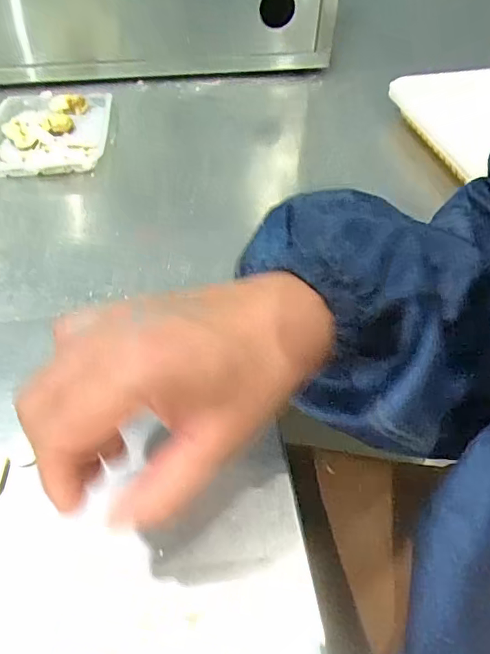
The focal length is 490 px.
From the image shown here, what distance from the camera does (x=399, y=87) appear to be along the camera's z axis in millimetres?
603

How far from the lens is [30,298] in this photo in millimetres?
396

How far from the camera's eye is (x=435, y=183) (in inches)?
22.84

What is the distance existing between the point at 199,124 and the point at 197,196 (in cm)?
17.0

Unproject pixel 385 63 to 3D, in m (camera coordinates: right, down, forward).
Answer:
(0.299, -0.562, 1.058)

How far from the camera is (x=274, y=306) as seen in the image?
208mm

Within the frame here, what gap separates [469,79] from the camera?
2.041 feet

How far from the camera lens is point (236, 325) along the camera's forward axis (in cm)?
19.6

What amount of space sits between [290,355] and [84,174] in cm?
40.1

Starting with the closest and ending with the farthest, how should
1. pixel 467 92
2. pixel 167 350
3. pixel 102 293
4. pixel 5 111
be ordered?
pixel 167 350 < pixel 102 293 < pixel 5 111 < pixel 467 92

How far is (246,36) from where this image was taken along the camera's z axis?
2.173 feet

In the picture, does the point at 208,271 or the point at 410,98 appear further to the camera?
the point at 410,98

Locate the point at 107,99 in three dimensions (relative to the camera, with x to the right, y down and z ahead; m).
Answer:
(-0.170, -0.282, 0.604)

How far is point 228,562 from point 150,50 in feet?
2.08

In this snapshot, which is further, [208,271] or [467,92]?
[467,92]

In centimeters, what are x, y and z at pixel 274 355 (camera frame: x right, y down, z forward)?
(1.2, 1.2, 19.9)

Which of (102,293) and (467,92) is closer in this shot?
(102,293)

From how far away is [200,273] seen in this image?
0.41 m

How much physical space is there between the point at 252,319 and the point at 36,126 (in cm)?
50.2

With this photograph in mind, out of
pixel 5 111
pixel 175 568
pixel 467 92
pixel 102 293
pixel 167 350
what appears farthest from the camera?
pixel 467 92

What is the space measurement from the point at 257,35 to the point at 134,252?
41.1cm

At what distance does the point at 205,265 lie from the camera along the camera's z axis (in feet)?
1.38

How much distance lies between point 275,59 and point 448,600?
0.68 metres
